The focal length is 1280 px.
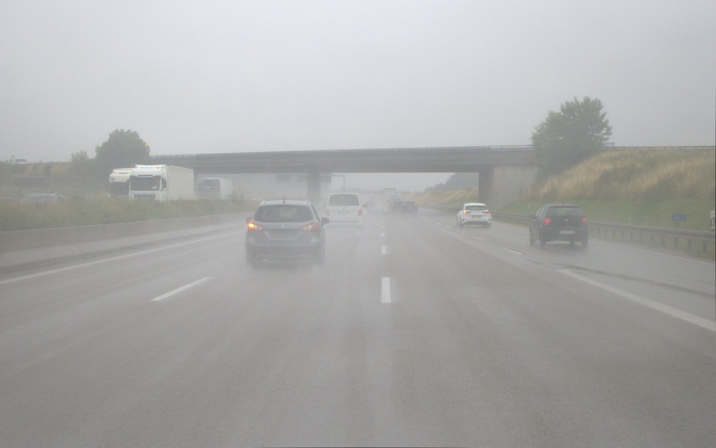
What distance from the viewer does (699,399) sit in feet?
32.1

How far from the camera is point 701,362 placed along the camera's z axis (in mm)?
12092

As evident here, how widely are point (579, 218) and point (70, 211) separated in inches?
670

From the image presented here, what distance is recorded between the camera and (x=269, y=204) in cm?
2699

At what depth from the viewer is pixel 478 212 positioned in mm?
73451

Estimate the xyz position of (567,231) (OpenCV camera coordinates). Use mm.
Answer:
(7020, 393, 42269)

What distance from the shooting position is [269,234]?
26936 millimetres

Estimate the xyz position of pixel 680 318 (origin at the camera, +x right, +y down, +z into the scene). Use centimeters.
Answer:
(416, 126, 1639)

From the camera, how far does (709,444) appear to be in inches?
314

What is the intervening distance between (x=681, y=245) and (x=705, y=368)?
35.3 metres

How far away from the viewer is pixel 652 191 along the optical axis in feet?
241

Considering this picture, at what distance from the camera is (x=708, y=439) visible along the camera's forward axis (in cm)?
813

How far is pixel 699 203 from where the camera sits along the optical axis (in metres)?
59.2

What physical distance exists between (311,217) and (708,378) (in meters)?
16.5

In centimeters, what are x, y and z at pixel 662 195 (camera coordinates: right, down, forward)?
(1650, -128, 6880)
